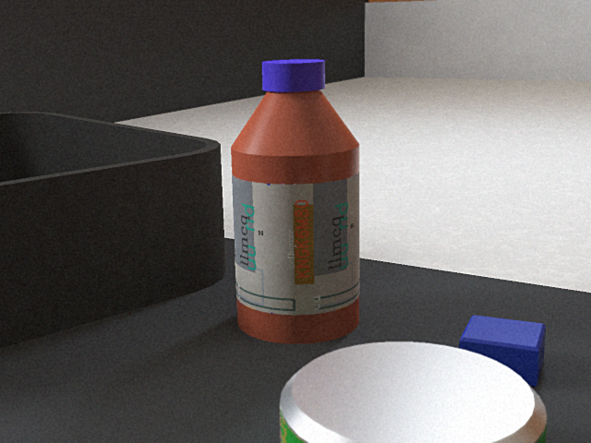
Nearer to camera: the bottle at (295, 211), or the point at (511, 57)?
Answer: the bottle at (295, 211)
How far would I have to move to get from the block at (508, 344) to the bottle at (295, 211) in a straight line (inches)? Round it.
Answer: 4in
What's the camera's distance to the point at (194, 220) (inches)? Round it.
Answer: 18in
